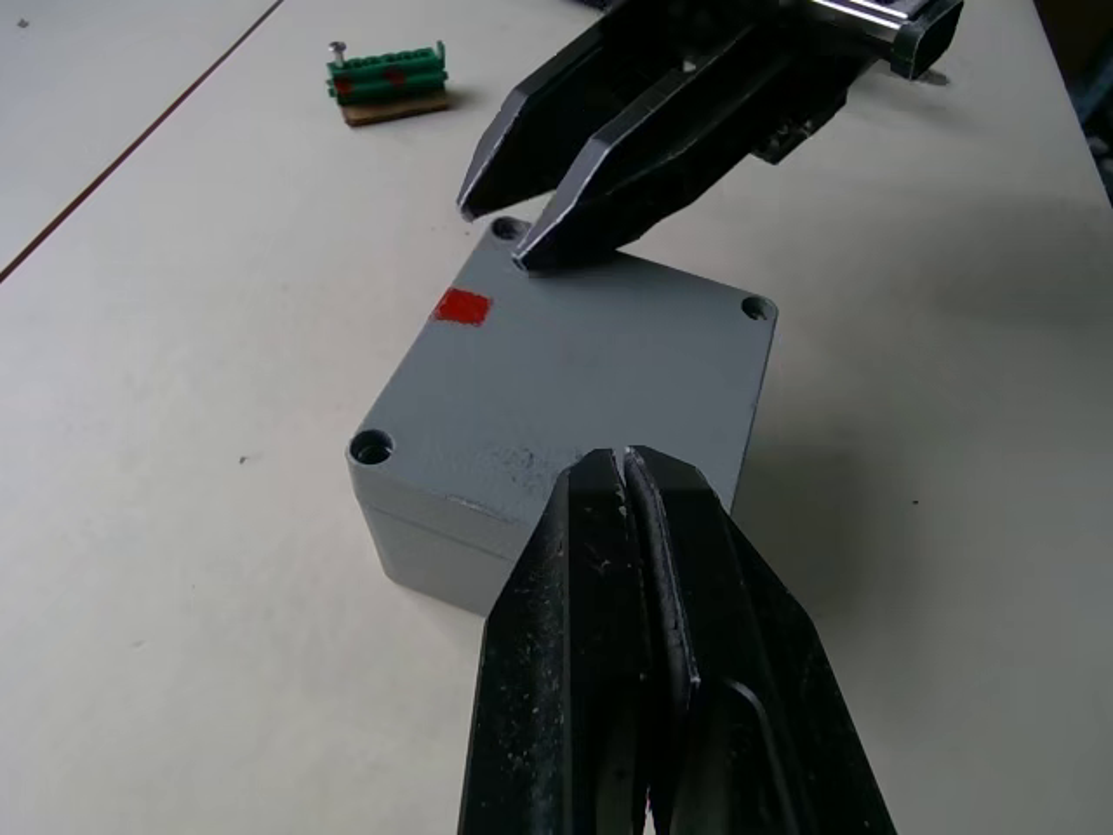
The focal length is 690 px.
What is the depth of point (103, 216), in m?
0.232
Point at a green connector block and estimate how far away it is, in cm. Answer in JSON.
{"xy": [388, 77], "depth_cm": 27.0}
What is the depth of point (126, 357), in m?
0.202
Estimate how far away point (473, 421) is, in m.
0.133
